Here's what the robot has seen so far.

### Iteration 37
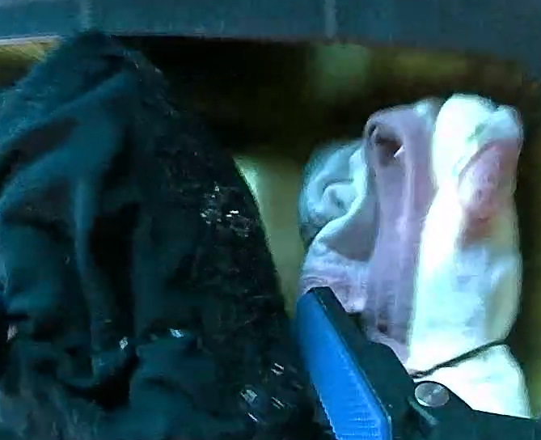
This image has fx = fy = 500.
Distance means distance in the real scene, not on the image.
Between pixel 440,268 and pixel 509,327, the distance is 3.1 cm.
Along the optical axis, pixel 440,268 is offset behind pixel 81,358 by 3.4 cm.
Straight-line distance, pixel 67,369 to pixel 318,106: 11.5 cm.

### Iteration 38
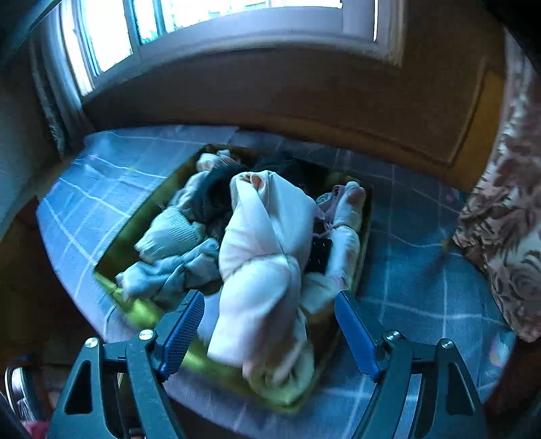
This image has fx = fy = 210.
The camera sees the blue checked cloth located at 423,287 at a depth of 20.7 cm.
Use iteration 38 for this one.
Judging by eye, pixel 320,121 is 35.1 cm from the camera.
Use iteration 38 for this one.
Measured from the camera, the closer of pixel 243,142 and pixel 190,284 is pixel 190,284.
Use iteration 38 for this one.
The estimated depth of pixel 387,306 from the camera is 20.0 cm.
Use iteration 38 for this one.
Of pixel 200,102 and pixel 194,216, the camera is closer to pixel 194,216.
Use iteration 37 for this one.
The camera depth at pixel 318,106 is 16.6 cm.
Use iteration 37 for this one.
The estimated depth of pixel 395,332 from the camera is 13.7 cm.
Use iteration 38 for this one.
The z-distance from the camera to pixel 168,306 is 20.7 cm.
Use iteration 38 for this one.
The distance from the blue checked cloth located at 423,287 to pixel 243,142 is 38.9 cm.
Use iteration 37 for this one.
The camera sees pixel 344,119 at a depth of 16.7 cm.
